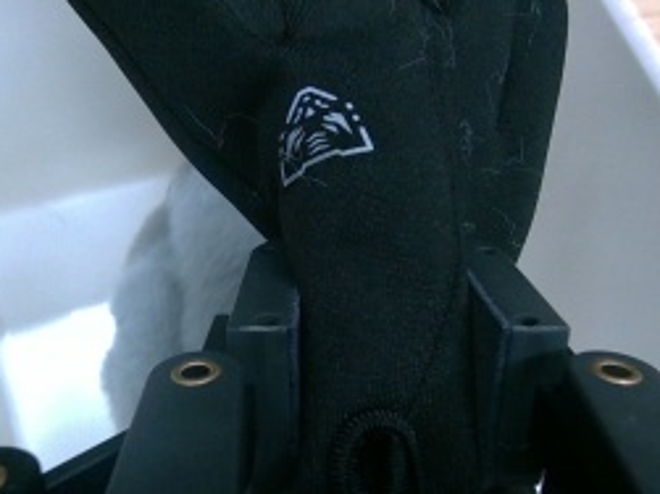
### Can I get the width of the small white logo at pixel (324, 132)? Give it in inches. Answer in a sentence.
Width-wise, the small white logo at pixel (324, 132) comes in at 0.6 inches.

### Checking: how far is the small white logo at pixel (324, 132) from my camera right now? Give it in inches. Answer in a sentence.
In camera coordinates, the small white logo at pixel (324, 132) has a depth of 3.8 inches.

